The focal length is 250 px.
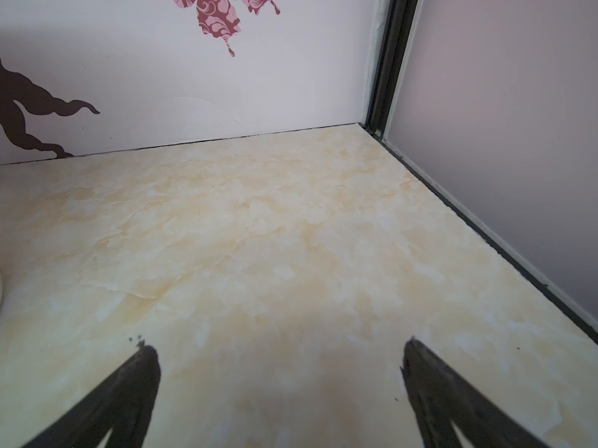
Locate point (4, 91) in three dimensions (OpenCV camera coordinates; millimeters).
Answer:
(-429, -180, 324)

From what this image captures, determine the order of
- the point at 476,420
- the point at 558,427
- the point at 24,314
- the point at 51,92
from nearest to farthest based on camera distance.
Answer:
1. the point at 476,420
2. the point at 558,427
3. the point at 24,314
4. the point at 51,92

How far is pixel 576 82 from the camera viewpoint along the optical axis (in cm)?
23.7

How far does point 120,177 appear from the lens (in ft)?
1.05

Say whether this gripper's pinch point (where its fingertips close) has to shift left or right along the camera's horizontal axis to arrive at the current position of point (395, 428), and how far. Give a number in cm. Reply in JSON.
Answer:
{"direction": "right", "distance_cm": 6.4}

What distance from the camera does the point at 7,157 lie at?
36.2 centimetres

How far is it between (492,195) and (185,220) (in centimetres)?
37.0

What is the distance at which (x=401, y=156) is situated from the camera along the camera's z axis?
1.551ft

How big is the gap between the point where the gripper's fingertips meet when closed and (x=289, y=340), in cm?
9.6

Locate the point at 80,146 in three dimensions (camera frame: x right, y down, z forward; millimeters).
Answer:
(-366, -122, 387)

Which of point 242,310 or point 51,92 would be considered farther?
point 51,92

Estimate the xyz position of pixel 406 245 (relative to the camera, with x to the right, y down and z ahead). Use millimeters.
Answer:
(104, 19, 257)

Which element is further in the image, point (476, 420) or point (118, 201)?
point (118, 201)

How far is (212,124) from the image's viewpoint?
432 millimetres

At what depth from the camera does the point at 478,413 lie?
2.60 inches

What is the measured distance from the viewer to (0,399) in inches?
5.88

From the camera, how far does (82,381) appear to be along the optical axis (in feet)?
0.52

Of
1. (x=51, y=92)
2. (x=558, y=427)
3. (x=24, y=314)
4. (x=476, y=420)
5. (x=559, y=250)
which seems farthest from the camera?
(x=51, y=92)

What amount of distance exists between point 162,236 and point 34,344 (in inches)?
4.60

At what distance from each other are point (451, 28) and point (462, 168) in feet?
0.57

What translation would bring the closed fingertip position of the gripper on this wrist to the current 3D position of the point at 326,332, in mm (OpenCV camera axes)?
(27, 29, 96)

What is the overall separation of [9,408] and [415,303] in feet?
0.93

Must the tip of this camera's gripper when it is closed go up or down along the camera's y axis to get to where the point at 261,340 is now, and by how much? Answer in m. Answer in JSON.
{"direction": "down", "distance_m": 0.033}

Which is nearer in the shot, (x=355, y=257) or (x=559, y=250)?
(x=355, y=257)

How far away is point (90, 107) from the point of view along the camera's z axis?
0.37 metres

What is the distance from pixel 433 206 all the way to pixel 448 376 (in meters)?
0.26

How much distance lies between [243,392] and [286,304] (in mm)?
64
